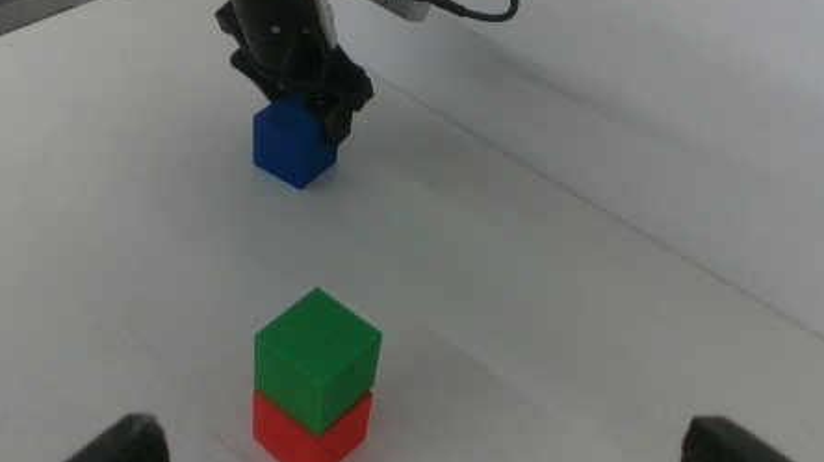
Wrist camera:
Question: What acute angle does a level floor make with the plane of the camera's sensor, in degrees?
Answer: 46 degrees.

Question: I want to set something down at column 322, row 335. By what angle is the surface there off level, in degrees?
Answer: 4 degrees.

